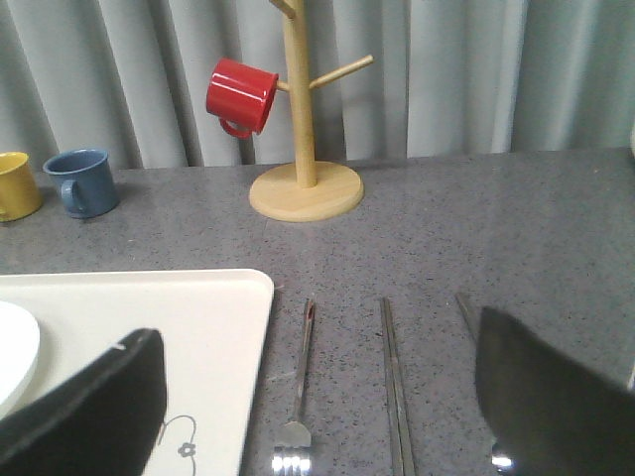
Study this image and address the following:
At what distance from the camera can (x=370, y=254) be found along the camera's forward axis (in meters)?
0.514

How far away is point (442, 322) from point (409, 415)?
100mm

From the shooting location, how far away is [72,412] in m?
0.078

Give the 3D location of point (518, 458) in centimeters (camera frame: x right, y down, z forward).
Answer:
(4.0, 4.6, 9.7)

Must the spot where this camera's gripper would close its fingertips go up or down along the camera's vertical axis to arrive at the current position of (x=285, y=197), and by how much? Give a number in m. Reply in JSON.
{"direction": "up", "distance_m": 0.068}

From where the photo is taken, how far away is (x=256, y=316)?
440mm

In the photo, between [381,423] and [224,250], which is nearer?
[381,423]

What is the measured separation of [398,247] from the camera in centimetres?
52.1

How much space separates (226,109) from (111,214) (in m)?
0.205

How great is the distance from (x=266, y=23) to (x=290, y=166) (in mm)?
188

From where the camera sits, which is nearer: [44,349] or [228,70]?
[44,349]

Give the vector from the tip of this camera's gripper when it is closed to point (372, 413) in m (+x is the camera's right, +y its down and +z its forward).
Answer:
(0.038, 0.101, 0.234)

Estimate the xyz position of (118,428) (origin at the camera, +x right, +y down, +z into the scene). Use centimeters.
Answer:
(-3.6, 3.7, 9.1)

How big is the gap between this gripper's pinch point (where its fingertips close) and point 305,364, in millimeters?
284

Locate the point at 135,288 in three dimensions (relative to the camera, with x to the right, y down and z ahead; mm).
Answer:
(-177, 61, 486)

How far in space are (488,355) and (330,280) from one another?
374 millimetres

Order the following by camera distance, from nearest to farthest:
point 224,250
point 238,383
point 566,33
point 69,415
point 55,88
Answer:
point 69,415 → point 238,383 → point 224,250 → point 566,33 → point 55,88

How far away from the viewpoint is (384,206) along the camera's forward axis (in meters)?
0.596

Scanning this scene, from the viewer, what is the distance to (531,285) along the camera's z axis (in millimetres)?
456

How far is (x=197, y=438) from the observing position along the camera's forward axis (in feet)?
1.121

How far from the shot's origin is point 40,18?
0.639 meters

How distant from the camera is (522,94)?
67.7 centimetres

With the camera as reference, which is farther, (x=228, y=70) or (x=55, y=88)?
(x=55, y=88)

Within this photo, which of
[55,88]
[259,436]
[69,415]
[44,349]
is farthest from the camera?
[55,88]

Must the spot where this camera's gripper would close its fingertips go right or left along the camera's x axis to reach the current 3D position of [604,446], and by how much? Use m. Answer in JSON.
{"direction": "right", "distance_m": 0.038}

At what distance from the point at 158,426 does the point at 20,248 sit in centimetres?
54.8

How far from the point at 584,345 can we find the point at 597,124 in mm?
434
